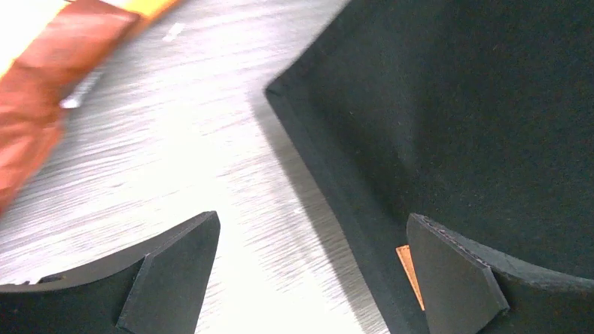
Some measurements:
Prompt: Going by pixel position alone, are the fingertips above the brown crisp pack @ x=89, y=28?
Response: no

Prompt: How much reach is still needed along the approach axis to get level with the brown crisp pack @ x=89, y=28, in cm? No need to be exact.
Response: 12 cm

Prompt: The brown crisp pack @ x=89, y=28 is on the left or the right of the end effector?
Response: left

